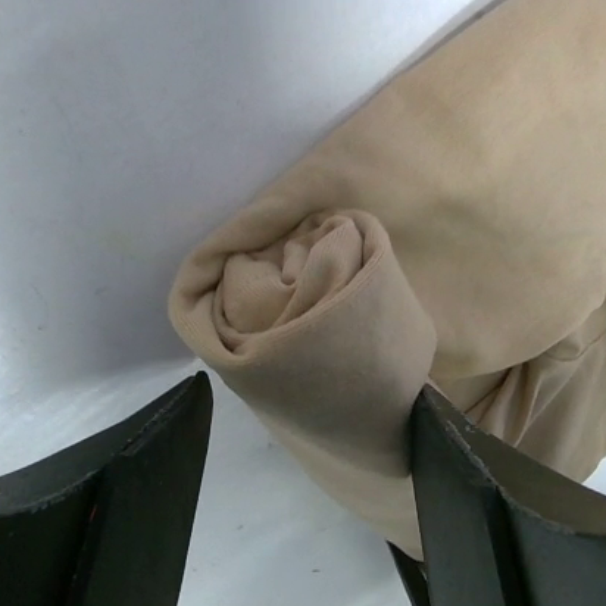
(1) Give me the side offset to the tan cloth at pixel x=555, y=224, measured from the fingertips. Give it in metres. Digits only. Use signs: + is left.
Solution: -0.08
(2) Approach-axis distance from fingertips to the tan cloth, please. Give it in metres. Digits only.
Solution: 0.06
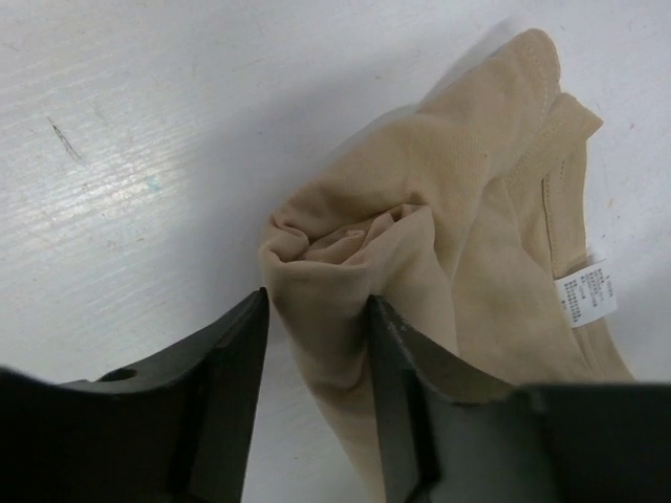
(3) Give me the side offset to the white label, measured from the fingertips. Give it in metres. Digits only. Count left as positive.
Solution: -0.15
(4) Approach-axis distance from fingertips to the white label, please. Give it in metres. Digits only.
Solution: 0.05
